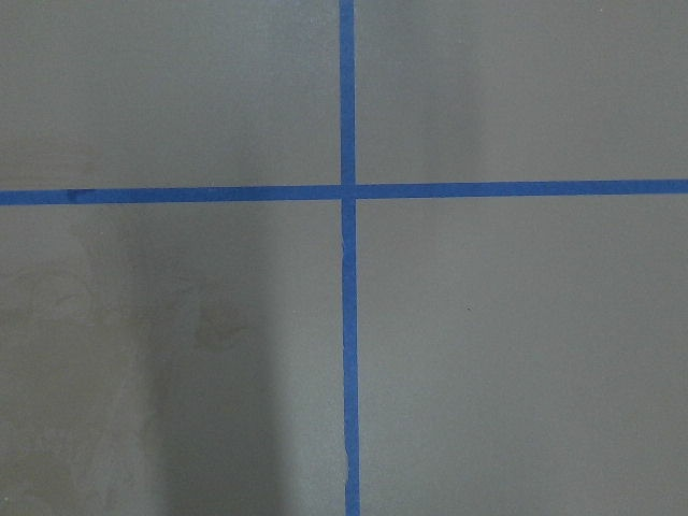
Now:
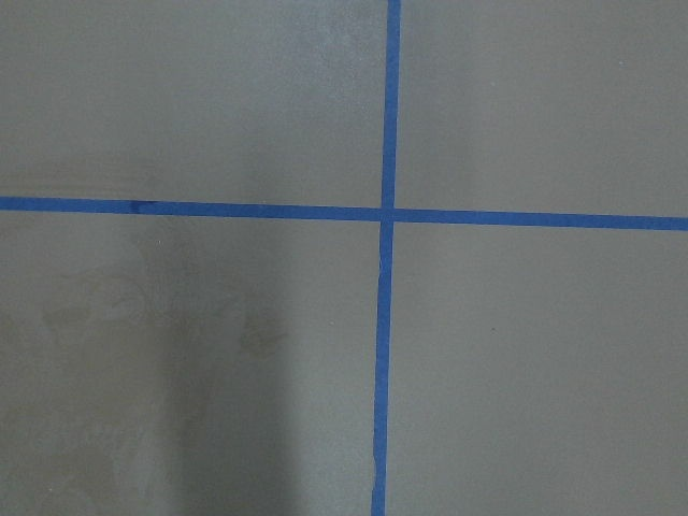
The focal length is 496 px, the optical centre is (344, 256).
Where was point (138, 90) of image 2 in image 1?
[66, 66]
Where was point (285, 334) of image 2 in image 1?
[244, 326]
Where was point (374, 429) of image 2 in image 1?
[344, 420]
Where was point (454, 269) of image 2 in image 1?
[422, 247]
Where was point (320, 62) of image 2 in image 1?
[267, 25]
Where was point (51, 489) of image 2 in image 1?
[6, 499]
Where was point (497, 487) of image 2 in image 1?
[476, 474]
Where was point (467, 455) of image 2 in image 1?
[443, 442]
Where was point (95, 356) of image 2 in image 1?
[42, 358]
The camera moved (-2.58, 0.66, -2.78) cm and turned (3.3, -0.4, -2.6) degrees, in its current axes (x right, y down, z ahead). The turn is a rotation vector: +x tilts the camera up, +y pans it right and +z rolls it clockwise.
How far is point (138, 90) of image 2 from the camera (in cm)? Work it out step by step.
Match in image 1: (66, 66)
Lens distortion: small
Without the rotation = (66, 66) rotated by (-3.3, 0.4, 2.6) degrees = (84, 87)
Shift in x = 84 - 138 = -54 px
Pixels from centre = 84 - 344 = -260 px
Depth = (focal length × move right - pixels from centre × move ahead) / shift = (496 × (-2.58) - (-260) × (-2.78)) / (-54) = (-1279.68 - 722.8) / (-54) = -2002.48 / (-54) = 37.1 cm
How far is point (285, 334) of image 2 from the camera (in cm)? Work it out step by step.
Match in image 1: (244, 326)
Lens distortion: small
Without the rotation = (244, 326) rotated by (-3.3, 0.4, 2.6) degrees = (243, 351)
Shift in x = 243 - 285 = -42 px
Pixels from centre = 243 - 344 = -101 px
Depth = (focal length × move right - pixels from centre × move ahead) / shift = (496 × (-2.58) - (-101) × (-2.78)) / (-42) = (-1279.68 - 280.78) / (-42) = -1560.46 / (-42) = 37.2 cm
